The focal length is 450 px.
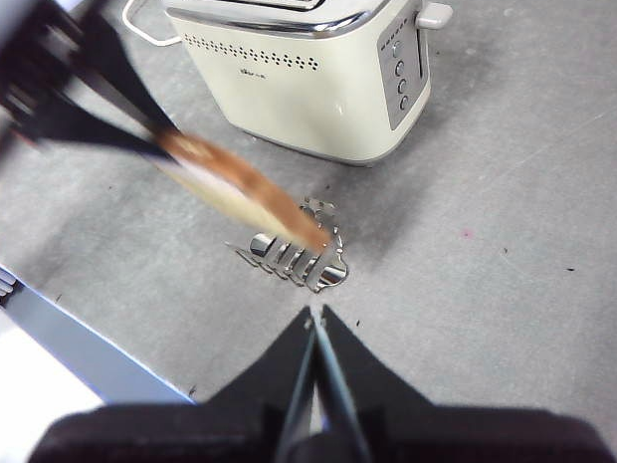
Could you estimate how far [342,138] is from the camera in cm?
45.3

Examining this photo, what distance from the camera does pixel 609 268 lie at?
1.206 ft

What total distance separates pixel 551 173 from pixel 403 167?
14.2cm

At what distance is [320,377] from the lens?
4.40 inches

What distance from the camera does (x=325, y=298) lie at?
423 millimetres

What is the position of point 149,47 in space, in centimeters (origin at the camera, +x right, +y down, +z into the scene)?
(-26.7, -31.1, 76.4)

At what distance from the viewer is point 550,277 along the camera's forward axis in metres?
0.38

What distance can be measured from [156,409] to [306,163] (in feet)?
1.57

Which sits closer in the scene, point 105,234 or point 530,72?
point 530,72

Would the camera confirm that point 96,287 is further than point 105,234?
No

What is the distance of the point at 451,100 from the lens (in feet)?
1.70

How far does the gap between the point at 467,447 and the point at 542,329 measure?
1.152ft

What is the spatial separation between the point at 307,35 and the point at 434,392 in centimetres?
30.2

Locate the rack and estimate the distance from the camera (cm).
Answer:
(293, 257), 45.8 cm

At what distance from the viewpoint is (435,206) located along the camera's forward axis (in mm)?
445

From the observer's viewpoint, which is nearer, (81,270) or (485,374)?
(485,374)

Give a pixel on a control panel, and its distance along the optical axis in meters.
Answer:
(398,68), 0.409 meters

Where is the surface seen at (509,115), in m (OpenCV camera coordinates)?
(0.216, -0.126, 0.482)

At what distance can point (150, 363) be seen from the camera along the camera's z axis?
0.43m
